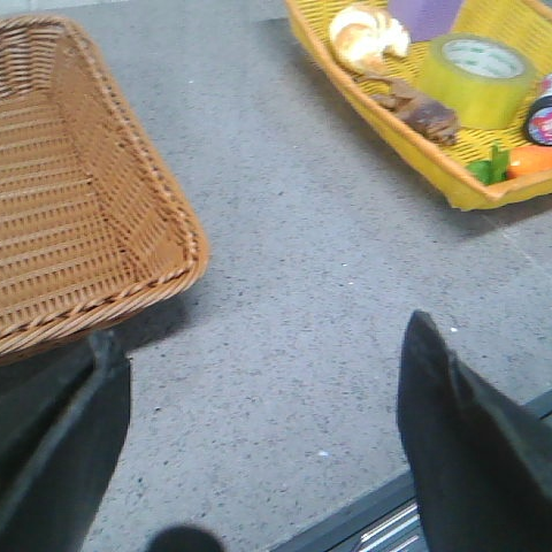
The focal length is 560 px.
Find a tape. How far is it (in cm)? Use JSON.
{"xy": [475, 92], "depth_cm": 54.4}
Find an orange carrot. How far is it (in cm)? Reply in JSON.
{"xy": [528, 160], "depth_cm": 48.1}
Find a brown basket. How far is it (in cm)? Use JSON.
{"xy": [53, 224], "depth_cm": 41.1}
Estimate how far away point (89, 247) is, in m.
0.400
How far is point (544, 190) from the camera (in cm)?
47.5
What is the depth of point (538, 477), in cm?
7.0
